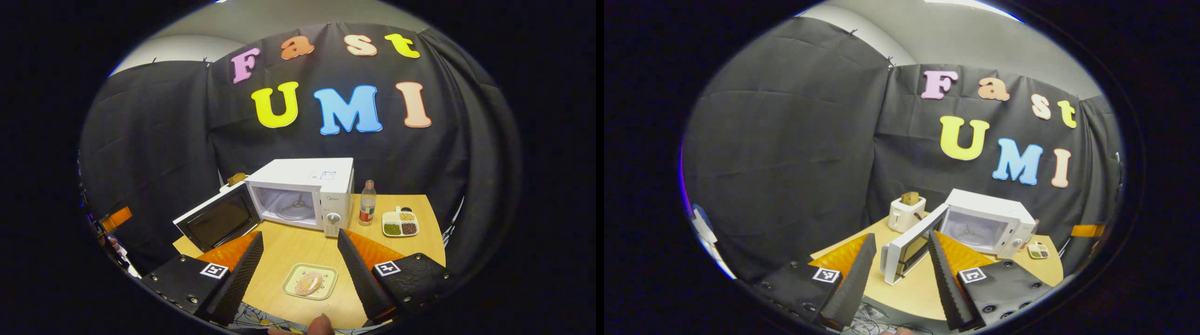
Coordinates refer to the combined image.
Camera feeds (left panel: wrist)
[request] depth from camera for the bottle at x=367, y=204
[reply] Around 48.9 centimeters
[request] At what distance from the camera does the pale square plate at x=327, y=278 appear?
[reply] Around 33.3 centimeters
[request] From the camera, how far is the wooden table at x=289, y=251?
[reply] Around 47.0 centimeters
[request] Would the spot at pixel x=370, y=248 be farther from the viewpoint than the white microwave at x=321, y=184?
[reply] No
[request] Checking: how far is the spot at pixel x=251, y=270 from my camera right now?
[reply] Around 9.7 centimeters
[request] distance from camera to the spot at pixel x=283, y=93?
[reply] Around 71.9 centimeters
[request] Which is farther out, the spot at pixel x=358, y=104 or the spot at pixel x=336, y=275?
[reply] The spot at pixel x=358, y=104
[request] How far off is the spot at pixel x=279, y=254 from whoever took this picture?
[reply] Around 45.8 centimeters
